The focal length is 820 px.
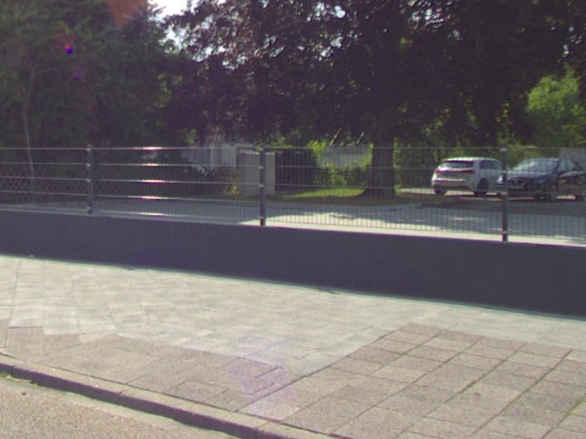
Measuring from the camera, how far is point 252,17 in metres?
23.7

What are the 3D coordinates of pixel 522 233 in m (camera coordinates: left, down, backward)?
(-4.54, 0.22, -18.62)

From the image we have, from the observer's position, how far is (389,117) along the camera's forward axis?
27.8m

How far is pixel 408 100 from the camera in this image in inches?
1029

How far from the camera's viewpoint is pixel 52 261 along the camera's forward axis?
1050 cm

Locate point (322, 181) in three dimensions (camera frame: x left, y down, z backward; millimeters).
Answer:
(-1102, -1480, -34301)

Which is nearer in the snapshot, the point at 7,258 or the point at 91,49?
the point at 7,258

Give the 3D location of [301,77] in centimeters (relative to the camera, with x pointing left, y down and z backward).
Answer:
(-22, -404, -2474)

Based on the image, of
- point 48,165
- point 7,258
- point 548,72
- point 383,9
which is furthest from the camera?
point 548,72

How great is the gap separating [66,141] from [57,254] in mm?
12789

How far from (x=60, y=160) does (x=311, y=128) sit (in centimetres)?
908

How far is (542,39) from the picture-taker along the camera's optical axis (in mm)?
25071

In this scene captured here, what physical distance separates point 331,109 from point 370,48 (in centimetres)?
369

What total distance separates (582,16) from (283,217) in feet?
33.9

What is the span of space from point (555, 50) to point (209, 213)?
10.7 m

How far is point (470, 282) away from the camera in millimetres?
8326

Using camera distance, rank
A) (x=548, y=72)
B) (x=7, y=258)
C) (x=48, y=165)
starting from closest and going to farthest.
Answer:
(x=7, y=258), (x=48, y=165), (x=548, y=72)

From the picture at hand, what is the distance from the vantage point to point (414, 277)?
8.60 metres

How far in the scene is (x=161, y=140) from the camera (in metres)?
26.2

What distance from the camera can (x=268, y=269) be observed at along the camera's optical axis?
9326 millimetres

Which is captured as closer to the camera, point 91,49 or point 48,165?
point 91,49

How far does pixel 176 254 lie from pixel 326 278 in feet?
6.09

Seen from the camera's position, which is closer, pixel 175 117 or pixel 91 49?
pixel 91 49
